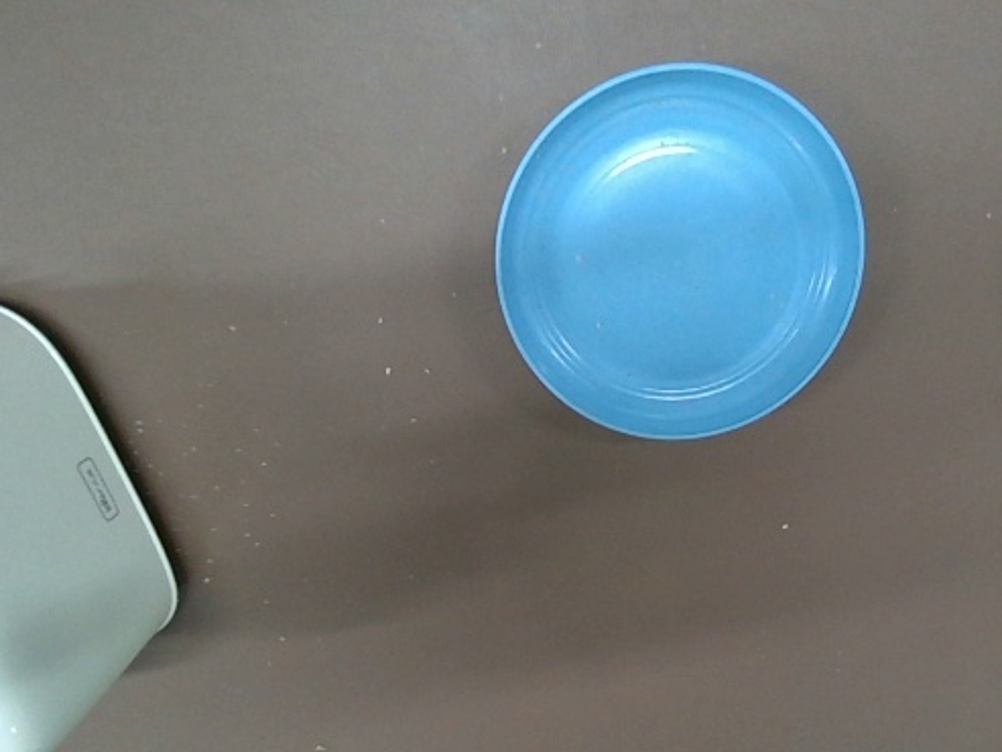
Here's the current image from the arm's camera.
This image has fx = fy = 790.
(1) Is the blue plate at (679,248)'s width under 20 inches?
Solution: Yep
